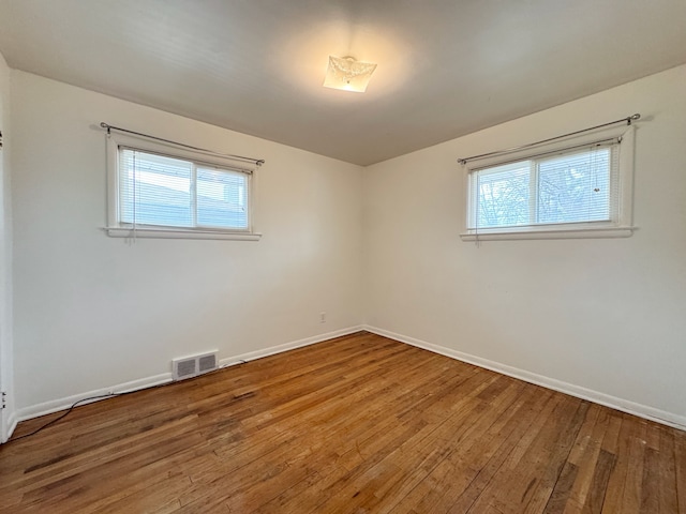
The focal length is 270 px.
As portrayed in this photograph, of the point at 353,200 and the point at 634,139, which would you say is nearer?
the point at 634,139

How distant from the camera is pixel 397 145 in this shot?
3318 millimetres

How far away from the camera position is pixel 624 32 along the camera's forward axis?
62.4 inches

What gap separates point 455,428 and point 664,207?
217 centimetres

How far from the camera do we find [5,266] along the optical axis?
182 centimetres

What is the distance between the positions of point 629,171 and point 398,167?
2256 mm

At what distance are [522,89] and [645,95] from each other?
2.76ft

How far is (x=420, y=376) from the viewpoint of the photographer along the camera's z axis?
8.77ft

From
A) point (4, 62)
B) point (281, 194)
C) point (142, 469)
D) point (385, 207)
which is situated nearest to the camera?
point (142, 469)

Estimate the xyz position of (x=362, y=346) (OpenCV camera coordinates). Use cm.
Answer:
(25, 115, 351)

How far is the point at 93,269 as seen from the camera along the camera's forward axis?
2209mm

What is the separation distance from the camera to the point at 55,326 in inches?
81.7

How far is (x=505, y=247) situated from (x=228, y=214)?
290cm

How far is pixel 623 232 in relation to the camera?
2.09 meters

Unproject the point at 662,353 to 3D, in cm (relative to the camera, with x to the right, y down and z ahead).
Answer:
(232, 70, 199)

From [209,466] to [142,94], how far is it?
2756mm

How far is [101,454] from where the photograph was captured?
5.34ft

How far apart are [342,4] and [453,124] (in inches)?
69.4

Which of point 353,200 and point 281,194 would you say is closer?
point 281,194

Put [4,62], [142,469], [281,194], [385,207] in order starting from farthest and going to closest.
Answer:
[385,207]
[281,194]
[4,62]
[142,469]

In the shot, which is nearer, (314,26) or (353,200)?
(314,26)

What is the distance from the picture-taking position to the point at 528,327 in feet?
8.54

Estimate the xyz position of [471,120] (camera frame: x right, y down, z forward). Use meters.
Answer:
(1.26, -1.34, 2.68)
